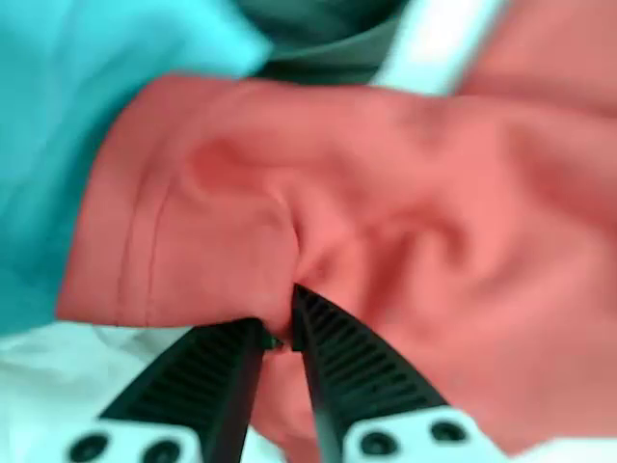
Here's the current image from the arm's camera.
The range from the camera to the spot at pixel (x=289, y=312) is 123mm.
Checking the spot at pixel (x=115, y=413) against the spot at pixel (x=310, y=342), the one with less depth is the spot at pixel (x=115, y=413).
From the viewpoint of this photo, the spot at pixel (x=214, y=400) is 85mm away.
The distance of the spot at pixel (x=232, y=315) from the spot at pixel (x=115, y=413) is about 41mm.
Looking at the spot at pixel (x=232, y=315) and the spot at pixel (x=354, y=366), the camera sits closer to the spot at pixel (x=354, y=366).
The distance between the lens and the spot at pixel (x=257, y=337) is 113mm.
